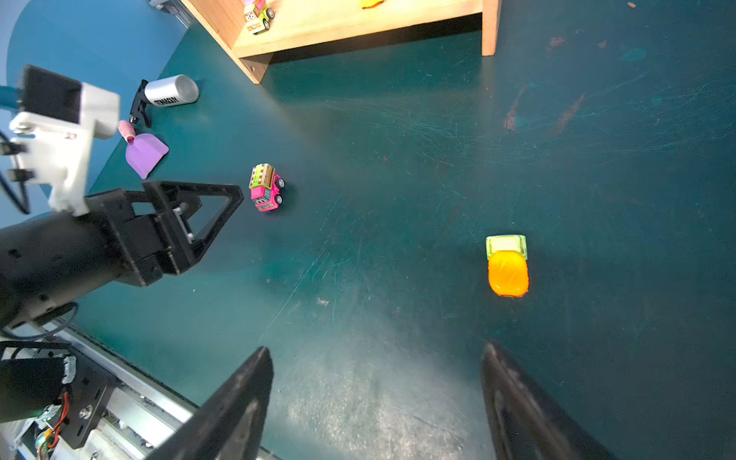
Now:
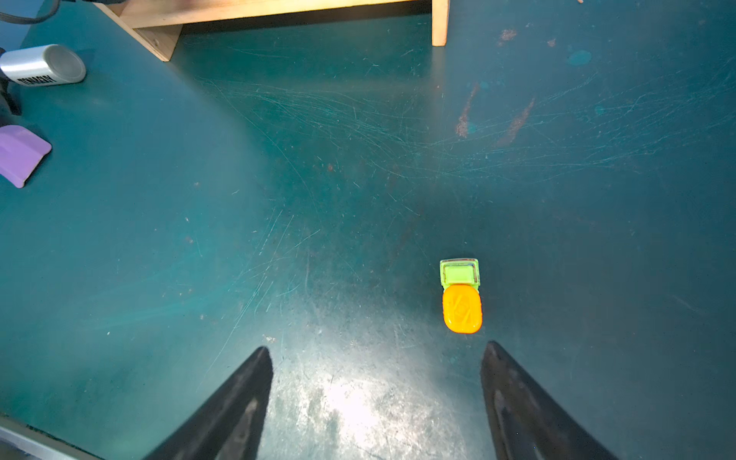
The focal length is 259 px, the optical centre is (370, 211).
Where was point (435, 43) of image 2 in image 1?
[484, 53]
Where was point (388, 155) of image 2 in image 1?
[438, 147]
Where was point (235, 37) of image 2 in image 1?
[312, 62]
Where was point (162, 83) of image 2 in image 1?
[252, 100]
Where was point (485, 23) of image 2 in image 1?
[534, 33]
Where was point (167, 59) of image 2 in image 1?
[258, 82]
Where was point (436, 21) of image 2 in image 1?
[486, 34]
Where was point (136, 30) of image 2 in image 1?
[240, 59]
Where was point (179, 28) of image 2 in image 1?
[270, 57]
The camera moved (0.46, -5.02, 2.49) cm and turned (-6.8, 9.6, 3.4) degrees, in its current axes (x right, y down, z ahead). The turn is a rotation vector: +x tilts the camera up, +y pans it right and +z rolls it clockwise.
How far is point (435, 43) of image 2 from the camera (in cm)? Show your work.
Match in image 1: (484, 53)
Lens distortion: small, but non-square pixels can throw off triangulation
Depth ≈ 27.6 cm
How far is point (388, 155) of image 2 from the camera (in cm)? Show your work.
Match in image 1: (438, 147)
Lens distortion: small
Without the rotation = (438, 147) rotated by (6.8, -9.6, -3.4) degrees = (390, 113)
Shift in y = 113 - 155 = -42 px
Pixels from centre = 113 - 211 = -98 px
Depth = (focal length · move down - pixels from centre · move ahead) / shift = (259 · (-5.02) - (-98) · 2.49) / (-42) = (-1300.18 - (-244.02)) / (-42) = -1056.16 / (-42) = 25.1 cm
